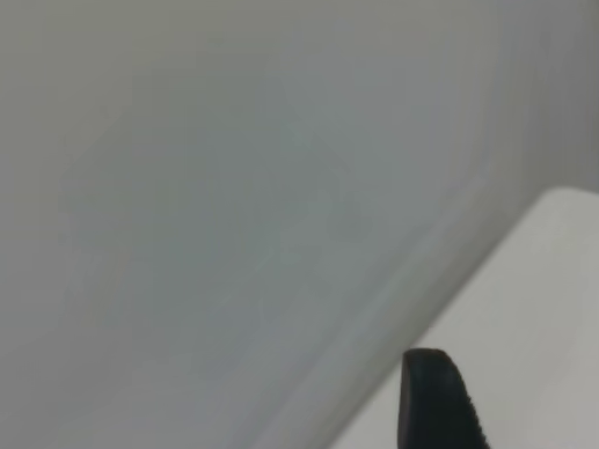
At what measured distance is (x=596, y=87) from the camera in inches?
42.20

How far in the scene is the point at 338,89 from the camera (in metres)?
0.678

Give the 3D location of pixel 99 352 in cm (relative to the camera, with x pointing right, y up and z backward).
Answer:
(-16.6, -10.6, -58.5)

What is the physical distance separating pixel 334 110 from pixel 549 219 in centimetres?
40.4

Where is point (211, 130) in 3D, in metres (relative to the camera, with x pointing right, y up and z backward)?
(-0.072, 0.078, -0.585)

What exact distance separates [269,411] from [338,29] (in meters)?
0.410

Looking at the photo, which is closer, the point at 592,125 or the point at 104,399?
the point at 104,399

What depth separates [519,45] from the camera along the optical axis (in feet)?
2.899

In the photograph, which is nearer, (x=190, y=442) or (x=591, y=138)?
(x=190, y=442)

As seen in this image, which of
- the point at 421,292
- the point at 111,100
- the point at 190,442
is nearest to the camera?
the point at 111,100

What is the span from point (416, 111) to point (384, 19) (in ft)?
0.410

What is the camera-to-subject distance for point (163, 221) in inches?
23.10

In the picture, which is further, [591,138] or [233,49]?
[591,138]

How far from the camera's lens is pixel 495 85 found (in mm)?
874

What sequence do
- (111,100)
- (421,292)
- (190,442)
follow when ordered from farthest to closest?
(421,292) → (190,442) → (111,100)

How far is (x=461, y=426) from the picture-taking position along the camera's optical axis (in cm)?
9.7

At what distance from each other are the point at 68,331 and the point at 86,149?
0.490ft

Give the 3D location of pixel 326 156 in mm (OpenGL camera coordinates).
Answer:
(26, 67, -699)

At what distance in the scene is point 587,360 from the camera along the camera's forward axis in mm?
771

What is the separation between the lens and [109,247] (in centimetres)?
55.8

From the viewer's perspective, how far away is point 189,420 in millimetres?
688

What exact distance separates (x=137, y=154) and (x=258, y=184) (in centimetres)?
13.8

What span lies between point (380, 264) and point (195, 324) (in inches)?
10.64
